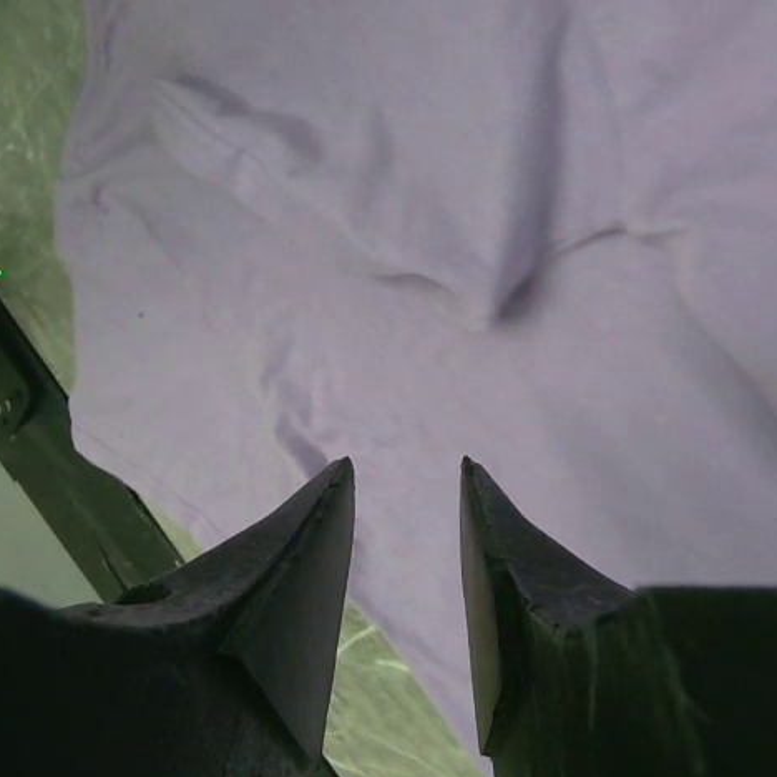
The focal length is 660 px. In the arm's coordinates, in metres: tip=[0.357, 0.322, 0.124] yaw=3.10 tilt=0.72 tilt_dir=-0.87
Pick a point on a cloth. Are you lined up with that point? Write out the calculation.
Cloth: at (683, 341)
Spot straight below the gripper: (569, 353)
Gap right in the picture ≈ 0.038 m
Gap up in the picture ≈ 0.011 m
Picture right, in the arm's axes = (cos(yaw), sin(yaw)) = (cos(3.10), sin(3.10)) = (-0.999, 0.042)
Picture up, in the arm's axes = (-sin(yaw), cos(yaw)) = (-0.042, -0.999)
Move = gap right * picture right + gap up * picture up = 0.038 * (-0.999, 0.042) + 0.011 * (-0.042, -0.999) = (-0.038, -0.009) m
Target = tip + move = (0.357, 0.322) + (-0.038, -0.009) = (0.319, 0.313) m
Length of the move = sqrt((-0.038)^2 + (-0.009)^2) = 0.039 m
Lined up (within 0.02 m)? 0.039 >= 0.02, so no
